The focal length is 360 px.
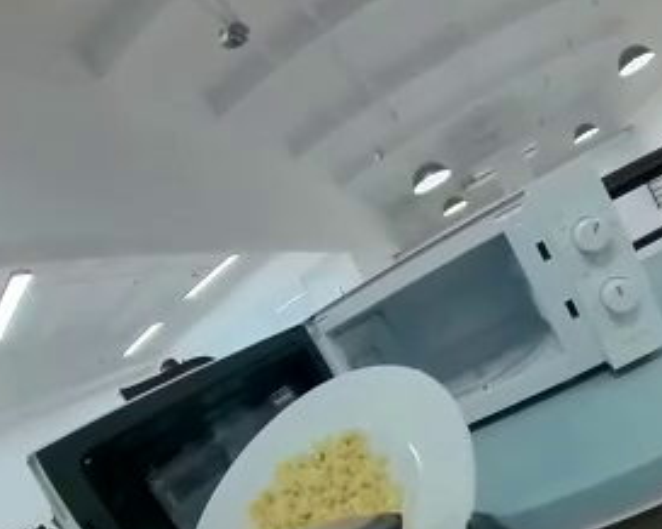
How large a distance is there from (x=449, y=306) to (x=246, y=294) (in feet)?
17.867

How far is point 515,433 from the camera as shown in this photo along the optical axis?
0.365 metres

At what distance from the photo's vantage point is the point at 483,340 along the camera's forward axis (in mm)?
669

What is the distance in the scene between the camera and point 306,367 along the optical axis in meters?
0.483

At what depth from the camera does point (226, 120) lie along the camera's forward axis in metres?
3.794

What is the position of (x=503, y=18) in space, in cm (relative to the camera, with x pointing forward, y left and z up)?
(364.2, -178.3, 294.2)

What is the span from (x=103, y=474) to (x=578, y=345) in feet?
1.658

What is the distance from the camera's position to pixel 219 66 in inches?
125.41

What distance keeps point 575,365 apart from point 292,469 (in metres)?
0.389

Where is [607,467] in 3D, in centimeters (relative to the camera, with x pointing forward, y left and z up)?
(21.2, -22.1, -16.3)

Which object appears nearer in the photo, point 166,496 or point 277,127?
point 166,496

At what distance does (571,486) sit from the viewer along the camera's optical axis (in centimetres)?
21.9

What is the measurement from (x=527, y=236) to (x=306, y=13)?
11.321 ft

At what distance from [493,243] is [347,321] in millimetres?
226

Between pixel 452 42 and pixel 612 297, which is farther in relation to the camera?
pixel 452 42

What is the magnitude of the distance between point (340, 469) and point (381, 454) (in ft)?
0.069

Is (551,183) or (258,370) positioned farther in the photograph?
(258,370)

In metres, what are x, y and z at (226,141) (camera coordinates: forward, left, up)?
(3.811, 1.071, 1.239)

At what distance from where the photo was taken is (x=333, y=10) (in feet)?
10.239

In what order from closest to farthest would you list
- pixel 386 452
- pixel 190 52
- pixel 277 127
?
pixel 386 452, pixel 190 52, pixel 277 127

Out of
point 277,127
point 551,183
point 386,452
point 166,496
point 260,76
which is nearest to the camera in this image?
point 386,452

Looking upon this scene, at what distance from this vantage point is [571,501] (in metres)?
0.211

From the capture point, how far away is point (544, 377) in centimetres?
39.2
